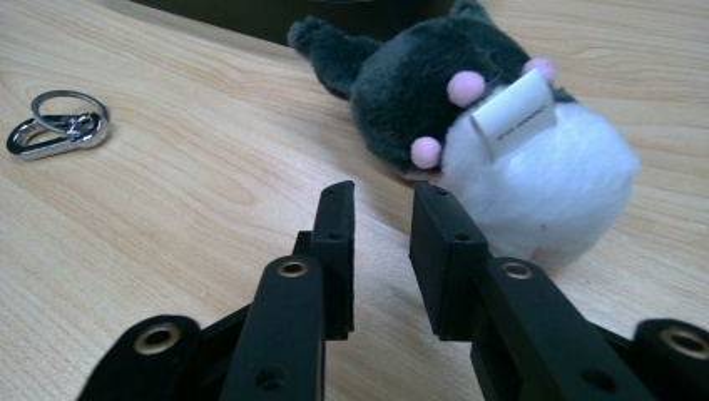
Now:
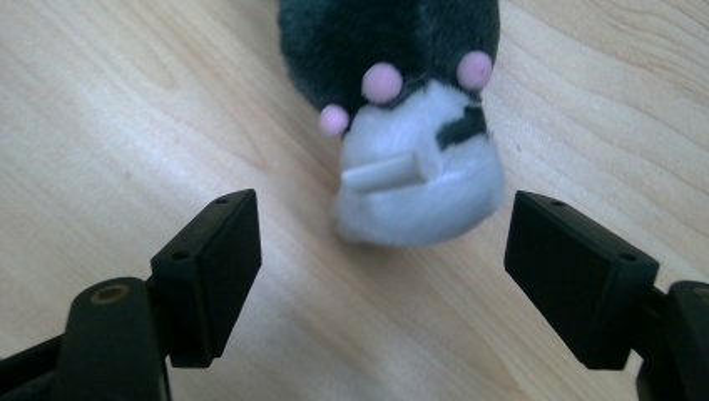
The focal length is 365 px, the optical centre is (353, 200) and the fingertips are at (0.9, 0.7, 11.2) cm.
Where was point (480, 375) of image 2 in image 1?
out of view
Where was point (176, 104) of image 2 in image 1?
[255, 215]
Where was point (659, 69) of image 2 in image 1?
[683, 98]
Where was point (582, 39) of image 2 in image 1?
[599, 95]
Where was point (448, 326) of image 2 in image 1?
out of view
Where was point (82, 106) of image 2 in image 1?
[164, 235]
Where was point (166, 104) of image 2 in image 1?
[245, 217]
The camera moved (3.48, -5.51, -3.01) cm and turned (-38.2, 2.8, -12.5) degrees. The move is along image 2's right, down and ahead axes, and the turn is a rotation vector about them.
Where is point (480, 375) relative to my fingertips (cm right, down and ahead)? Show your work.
In image 1: out of view, so can't triangulate
Estimated depth ≈ 15.6 cm
Right of the camera = (x − centre x) × depth ÷ focal length = (480 − 353) × 15.6 ÷ 365 = 5.4 cm
Down from the camera = (y − centre y) × depth ÷ focal length = (375 − 200) × 15.6 ÷ 365 = 7.5 cm
Offset = (right, down, depth) − fingertips = (5.4, 7.5, 15.6) − (0.9, 0.7, 11.2) = (4.5, 6.8, 4.4) cm
Between the fingers? no
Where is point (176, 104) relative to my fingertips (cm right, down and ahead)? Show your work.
In image 1: (255, 215)
Lens distortion: small
Corrected for the turn = (255, 215) rotated by (38.2, -2.8, 12.5) degrees = (238, -98)
Shift in y = -98 − 104 = -202 px
Pixels from centre = -98 − 200 = -298 px
Depth = (focal length × move down − pixels from centre × move ahead) ÷ shift = (365 × (-5.51) − (-298) × (-3.01)) ÷ (-202) = (-2011.15 − 896.98) ÷ (-202) = -2908.13 ÷ (-202) = 14.4 cm
Right of the camera = (x − centre x) × depth ÷ focal length = (176 − 353) × 14.4 ÷ 365 = -7.0 cm
Down from the camera = (y − centre y) × depth ÷ focal length = (104 − 200) × 14.4 ÷ 365 = -3.8 cm
Offset = (right, down, depth) − fingertips = (-7.0, -3.8, 14.4) − (0.9, 0.7, 11.2) = (-7.9, -4.5, 3.2) cm
Between the fingers? no
